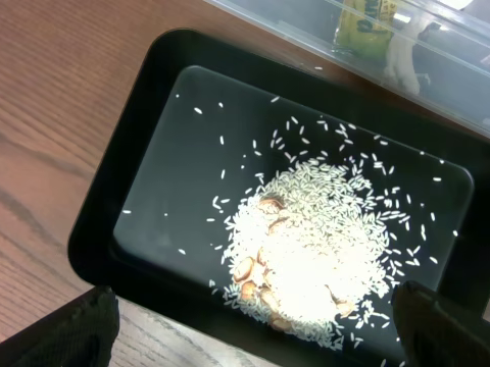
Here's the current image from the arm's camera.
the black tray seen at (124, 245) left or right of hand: left
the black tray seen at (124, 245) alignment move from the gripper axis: 101 mm to the left, 86 mm down
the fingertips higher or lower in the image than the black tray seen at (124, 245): lower
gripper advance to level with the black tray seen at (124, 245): 142 mm
